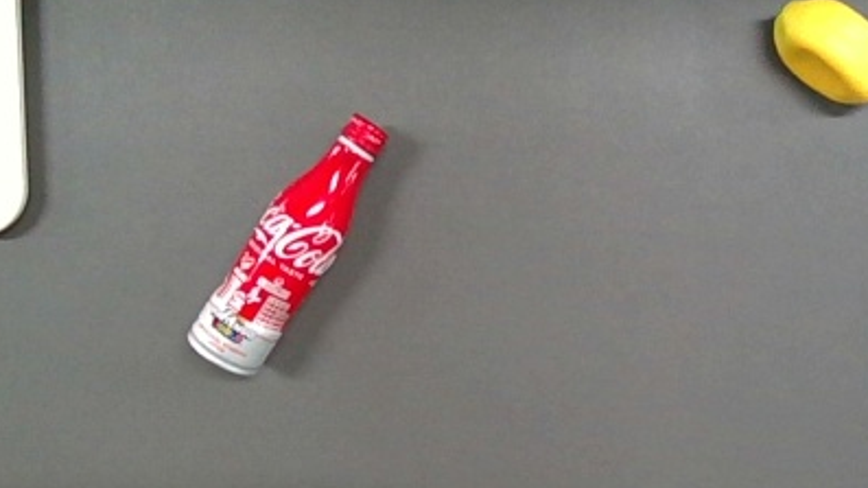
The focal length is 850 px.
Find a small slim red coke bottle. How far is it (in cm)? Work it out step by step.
Pixel: (296, 241)
Edges: (217, 363), (372, 122)
Span in the image = sqrt((372 - 217)^2 + (363 - 122)^2) = 287 px
True span: about 18.4 cm
Depth = focal length * true span / span in the image = 850 * 18.4 / 287 = 54.5 cm
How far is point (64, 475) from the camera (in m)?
0.602
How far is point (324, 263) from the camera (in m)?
0.548
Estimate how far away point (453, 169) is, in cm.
58.5
